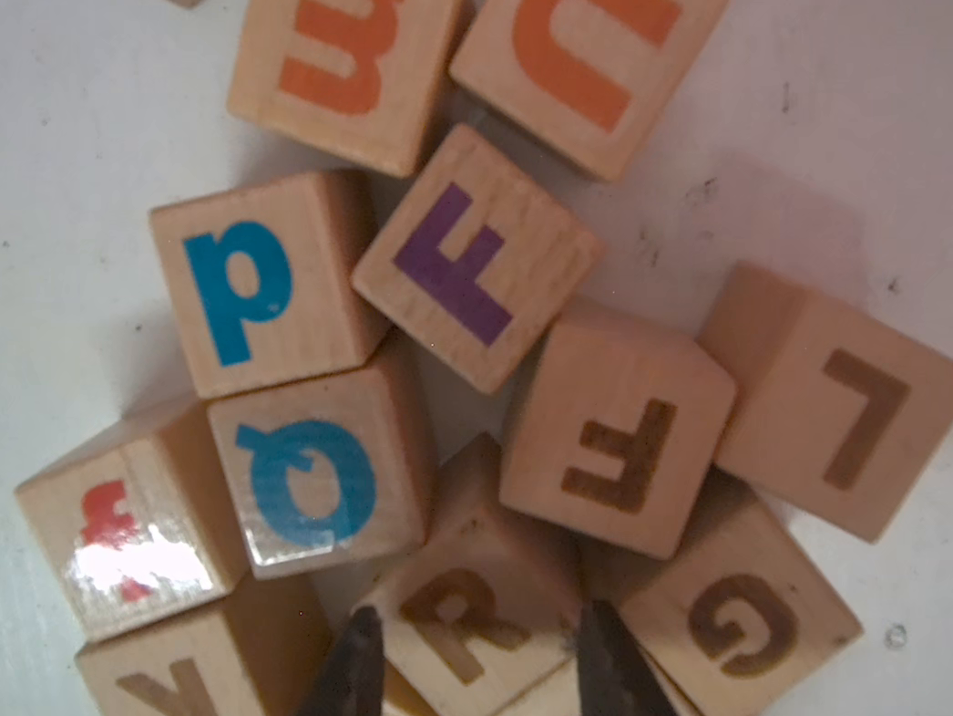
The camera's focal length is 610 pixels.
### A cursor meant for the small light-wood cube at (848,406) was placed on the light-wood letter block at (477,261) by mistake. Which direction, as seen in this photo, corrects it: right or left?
Right

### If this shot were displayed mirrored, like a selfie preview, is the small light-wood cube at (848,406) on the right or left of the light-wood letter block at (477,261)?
Left

